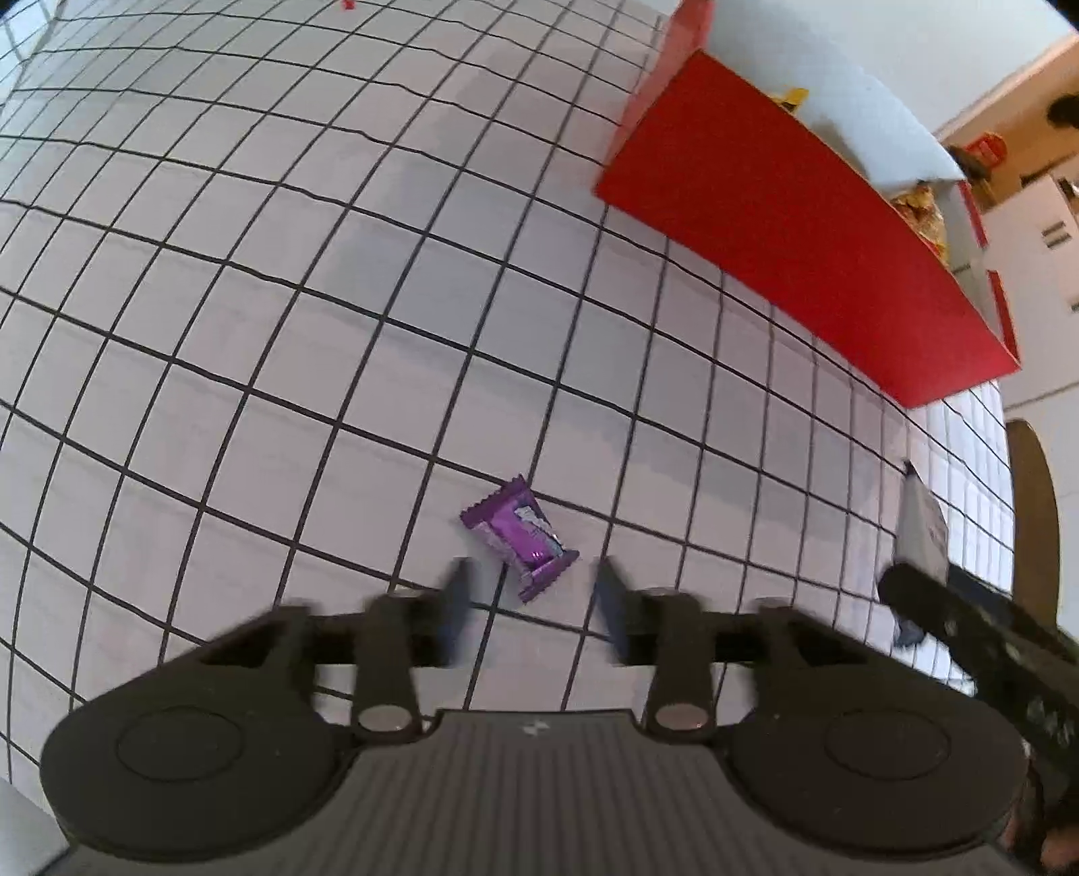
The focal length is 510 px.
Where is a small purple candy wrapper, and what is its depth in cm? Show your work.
Pixel: (519, 535)
Edge pixels: (488, 496), (553, 583)
Size in pixels = sqrt((553 - 488)**2 + (583 - 496)**2) = 109 px
Actual size ~ 4.1 cm
Depth = focal length * actual size / size in pixels = 510 * 4.1 / 109 = 19.2 cm
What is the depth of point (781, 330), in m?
0.27
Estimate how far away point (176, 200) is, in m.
0.17
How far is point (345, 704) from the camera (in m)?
0.15
